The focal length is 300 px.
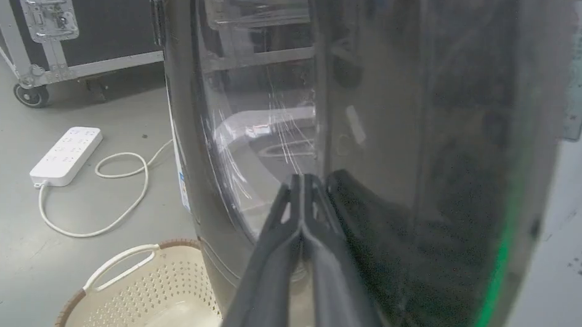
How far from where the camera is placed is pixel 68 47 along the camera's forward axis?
89.1 centimetres

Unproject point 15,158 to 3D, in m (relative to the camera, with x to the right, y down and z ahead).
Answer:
(-0.779, -0.015, 0.829)

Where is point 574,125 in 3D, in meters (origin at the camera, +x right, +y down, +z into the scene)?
(0.171, -0.023, 0.174)

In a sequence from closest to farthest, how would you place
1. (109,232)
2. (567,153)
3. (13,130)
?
(567,153) < (109,232) < (13,130)

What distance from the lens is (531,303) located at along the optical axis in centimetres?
21.1

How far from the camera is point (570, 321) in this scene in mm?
194

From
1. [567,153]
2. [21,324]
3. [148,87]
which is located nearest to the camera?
[567,153]

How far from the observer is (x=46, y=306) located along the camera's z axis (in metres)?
0.54

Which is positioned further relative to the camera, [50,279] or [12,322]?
[50,279]

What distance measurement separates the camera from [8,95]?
1.08m

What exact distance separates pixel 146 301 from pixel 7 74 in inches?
50.59

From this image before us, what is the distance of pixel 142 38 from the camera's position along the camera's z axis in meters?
1.04

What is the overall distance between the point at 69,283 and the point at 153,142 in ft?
1.64

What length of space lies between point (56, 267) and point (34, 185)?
0.948 ft

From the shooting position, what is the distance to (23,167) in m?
0.81

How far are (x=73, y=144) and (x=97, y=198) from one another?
228 mm

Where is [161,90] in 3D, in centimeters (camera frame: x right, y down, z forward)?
(-54.4, -30.8, 126.2)

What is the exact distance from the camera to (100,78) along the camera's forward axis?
107.8 centimetres

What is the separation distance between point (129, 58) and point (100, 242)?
67.9 centimetres

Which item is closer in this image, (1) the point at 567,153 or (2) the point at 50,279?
(1) the point at 567,153

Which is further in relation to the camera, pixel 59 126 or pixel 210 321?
pixel 59 126

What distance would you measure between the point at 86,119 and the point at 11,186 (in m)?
0.34

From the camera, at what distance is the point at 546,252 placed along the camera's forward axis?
0.633 ft
